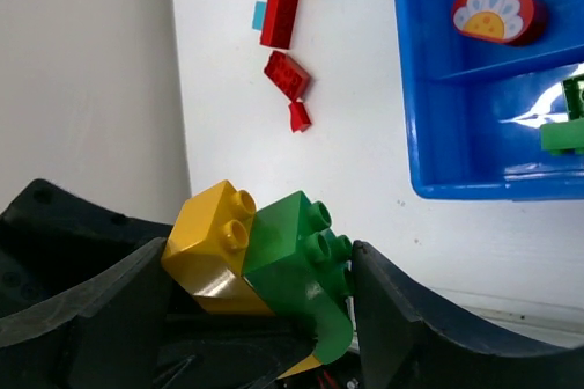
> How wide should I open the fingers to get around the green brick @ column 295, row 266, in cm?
4.2 cm.
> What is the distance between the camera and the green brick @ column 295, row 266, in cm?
12.7 cm.
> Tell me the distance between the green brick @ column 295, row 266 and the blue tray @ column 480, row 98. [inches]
12.5 in.
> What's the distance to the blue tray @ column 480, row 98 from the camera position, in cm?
37.9 cm.
